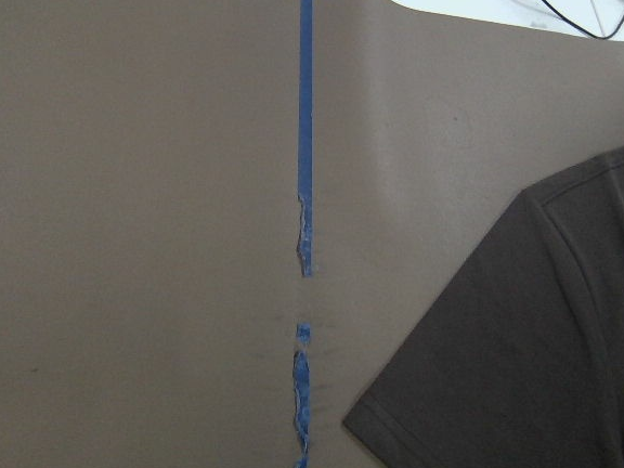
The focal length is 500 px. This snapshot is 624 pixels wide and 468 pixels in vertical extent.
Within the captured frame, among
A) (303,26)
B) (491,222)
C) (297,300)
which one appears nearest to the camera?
(297,300)

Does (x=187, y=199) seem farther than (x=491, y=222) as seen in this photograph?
No

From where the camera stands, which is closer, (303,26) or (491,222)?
(491,222)

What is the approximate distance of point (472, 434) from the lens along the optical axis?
29.5 centimetres

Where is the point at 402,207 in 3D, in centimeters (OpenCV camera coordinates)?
(6.4, -1.9, 35.6)

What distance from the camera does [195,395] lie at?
27.8 cm

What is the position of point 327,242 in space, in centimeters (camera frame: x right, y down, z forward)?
(1.0, 0.5, 33.3)

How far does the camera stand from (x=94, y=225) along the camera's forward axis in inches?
12.23

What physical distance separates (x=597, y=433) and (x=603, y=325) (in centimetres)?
7.3

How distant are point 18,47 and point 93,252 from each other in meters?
0.173

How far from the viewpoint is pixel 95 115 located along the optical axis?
345 millimetres

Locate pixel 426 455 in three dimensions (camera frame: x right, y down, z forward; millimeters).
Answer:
(65, 125, 285)

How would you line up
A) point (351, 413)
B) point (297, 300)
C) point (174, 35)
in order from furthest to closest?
point (174, 35) → point (297, 300) → point (351, 413)

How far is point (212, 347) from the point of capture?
29.1 cm

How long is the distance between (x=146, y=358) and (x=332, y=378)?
0.348 feet

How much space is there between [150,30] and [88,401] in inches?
10.68

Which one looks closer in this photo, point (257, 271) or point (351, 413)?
point (351, 413)

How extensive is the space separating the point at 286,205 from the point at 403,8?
0.757ft

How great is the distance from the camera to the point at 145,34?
383 millimetres

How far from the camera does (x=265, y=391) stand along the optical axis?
11.23 inches

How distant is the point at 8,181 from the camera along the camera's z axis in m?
0.313

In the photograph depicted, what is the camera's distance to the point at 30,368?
269 mm
